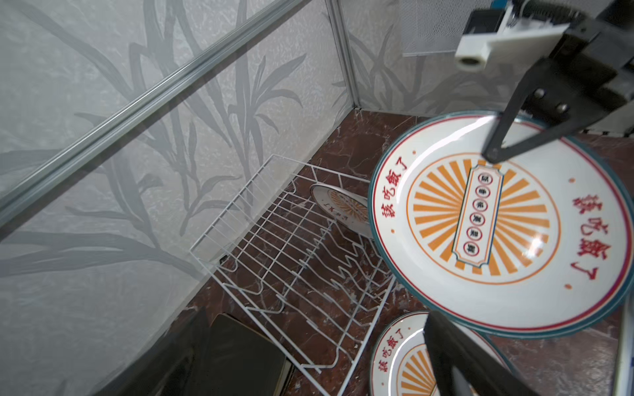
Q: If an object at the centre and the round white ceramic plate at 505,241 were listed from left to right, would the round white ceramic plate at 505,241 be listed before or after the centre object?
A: After
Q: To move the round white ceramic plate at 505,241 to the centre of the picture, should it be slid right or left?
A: Left
